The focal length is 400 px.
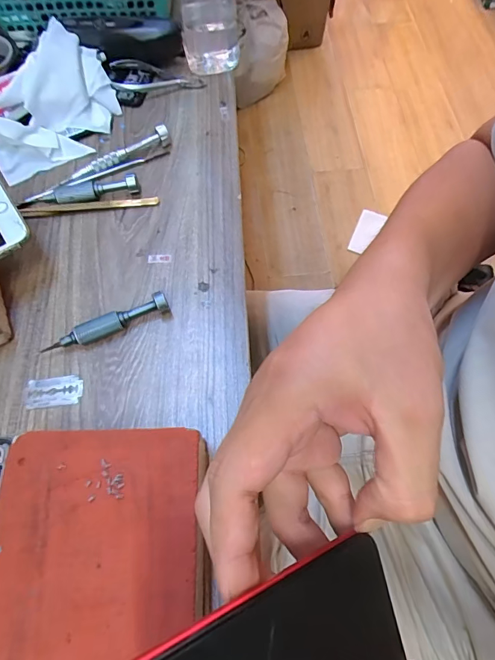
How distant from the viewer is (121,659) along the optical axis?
19.3 centimetres

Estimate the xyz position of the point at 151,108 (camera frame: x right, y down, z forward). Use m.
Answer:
(-0.102, -0.234, 0.419)

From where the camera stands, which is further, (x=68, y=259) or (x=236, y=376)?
(x=68, y=259)

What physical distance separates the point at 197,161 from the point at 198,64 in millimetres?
140

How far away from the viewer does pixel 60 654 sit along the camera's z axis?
195mm

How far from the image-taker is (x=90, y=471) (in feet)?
0.76

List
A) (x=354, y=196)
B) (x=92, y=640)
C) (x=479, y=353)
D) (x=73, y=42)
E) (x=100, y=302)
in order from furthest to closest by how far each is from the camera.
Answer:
(x=354, y=196) → (x=73, y=42) → (x=100, y=302) → (x=479, y=353) → (x=92, y=640)

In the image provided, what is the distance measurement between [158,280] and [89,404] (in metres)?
0.11

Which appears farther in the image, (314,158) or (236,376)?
(314,158)

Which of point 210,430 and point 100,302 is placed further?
point 100,302

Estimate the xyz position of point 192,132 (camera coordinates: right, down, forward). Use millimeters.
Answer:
(-56, -201, 402)

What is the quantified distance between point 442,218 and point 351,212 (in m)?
1.11

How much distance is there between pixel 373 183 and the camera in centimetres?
135.4

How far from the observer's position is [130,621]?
20.1 centimetres

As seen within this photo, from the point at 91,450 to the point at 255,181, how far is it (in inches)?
50.43

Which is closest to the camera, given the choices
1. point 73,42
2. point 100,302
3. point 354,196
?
point 100,302

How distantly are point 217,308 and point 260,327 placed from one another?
0.578 ft

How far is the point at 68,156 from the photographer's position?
388mm

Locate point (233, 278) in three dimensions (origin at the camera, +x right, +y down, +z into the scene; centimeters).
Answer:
(-1.2, -4.3, 33.0)

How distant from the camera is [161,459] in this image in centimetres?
23.3

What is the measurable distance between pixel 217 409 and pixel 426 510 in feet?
0.53

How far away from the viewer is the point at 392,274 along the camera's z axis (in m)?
0.20

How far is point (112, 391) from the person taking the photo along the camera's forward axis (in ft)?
0.96
